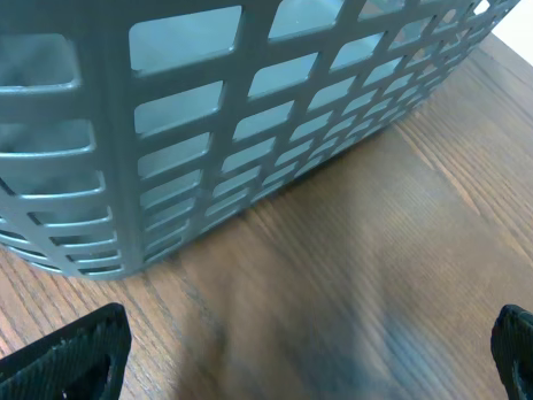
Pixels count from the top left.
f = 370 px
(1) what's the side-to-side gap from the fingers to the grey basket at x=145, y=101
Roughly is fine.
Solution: Left: 37 millimetres.
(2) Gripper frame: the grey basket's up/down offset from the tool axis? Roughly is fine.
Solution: Up: 54 millimetres.
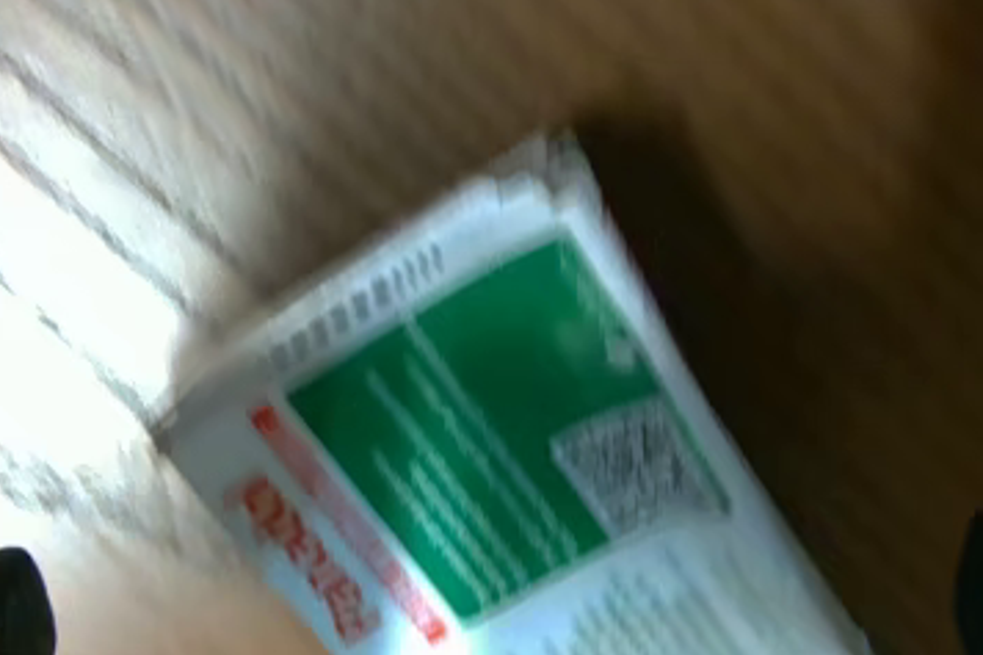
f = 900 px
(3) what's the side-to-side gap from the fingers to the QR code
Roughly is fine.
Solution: Right: 15 millimetres.
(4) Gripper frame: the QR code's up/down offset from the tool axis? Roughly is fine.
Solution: Up: 18 millimetres.
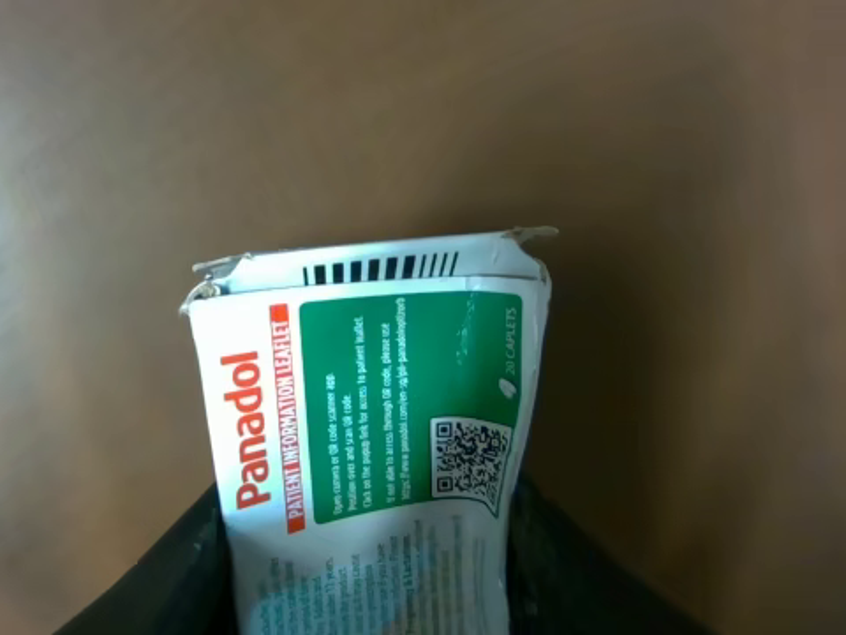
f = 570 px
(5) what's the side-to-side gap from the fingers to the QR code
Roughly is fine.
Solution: Right: 16 millimetres.
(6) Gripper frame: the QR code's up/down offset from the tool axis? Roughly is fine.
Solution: Up: 21 millimetres.
